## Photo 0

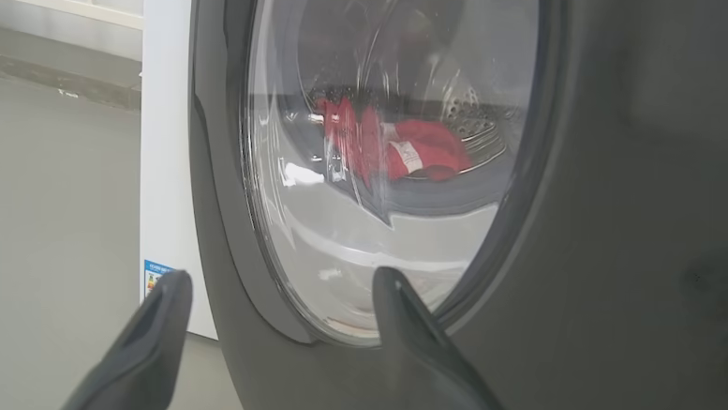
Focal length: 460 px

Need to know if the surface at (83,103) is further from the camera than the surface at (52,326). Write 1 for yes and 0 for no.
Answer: 1
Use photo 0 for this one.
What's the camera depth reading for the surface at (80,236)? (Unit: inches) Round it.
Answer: 27
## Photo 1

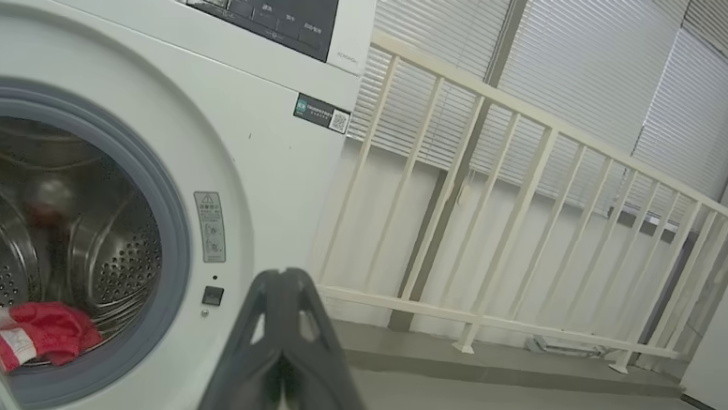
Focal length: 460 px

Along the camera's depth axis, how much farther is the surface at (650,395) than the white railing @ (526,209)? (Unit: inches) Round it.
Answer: 19
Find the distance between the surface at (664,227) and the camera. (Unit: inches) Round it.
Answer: 85
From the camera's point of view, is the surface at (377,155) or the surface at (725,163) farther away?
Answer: surface at (725,163)
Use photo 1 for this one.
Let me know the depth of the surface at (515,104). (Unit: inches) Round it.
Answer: 62
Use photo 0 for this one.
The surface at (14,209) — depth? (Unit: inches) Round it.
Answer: 27
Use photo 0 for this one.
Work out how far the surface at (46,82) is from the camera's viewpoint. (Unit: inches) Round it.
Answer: 41
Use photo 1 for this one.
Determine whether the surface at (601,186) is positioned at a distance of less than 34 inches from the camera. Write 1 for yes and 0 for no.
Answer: 0
